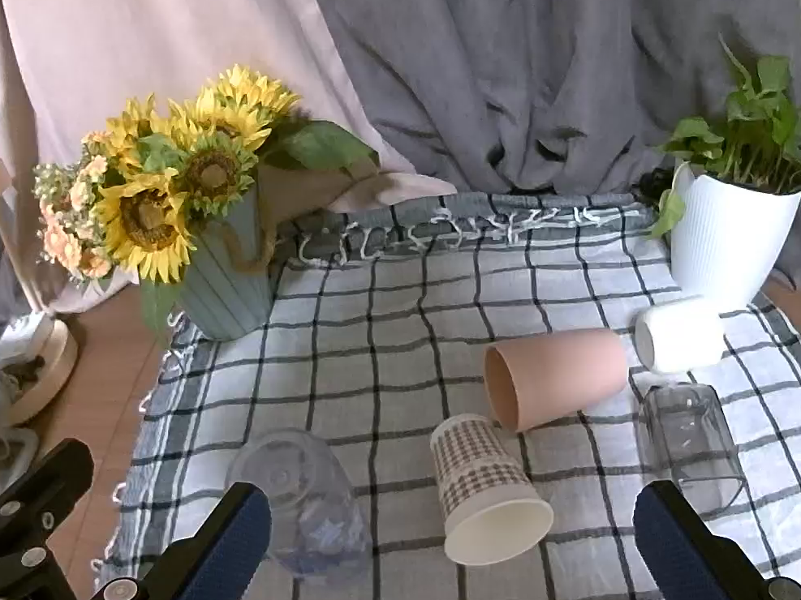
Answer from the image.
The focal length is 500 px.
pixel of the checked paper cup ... (x=489, y=499)
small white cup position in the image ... (x=680, y=333)
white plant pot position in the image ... (x=729, y=248)
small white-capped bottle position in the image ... not visible
